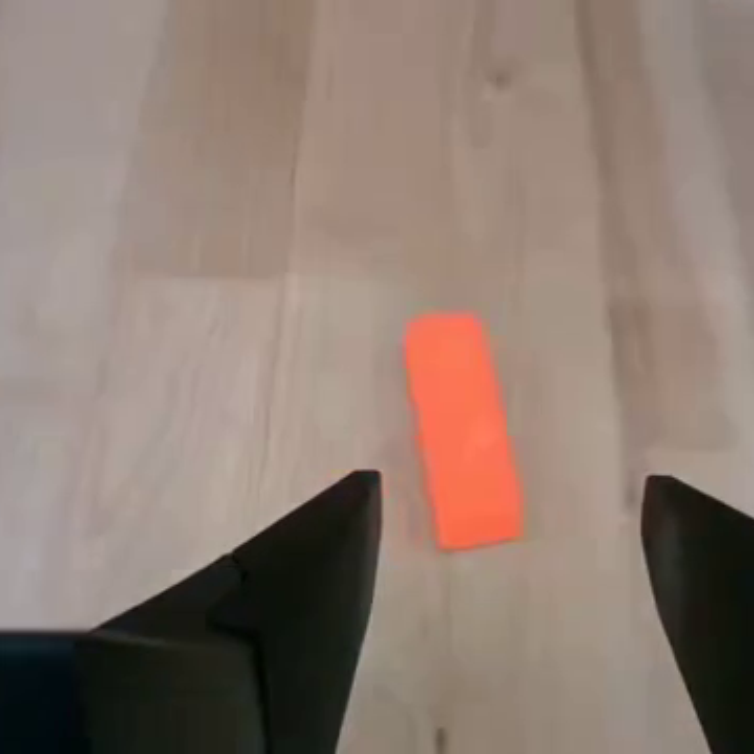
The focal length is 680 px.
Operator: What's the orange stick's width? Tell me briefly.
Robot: Side to side, the width of the orange stick is about 24 mm.
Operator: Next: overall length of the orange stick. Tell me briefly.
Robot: Along its longest axis, the orange stick measures 63 mm.
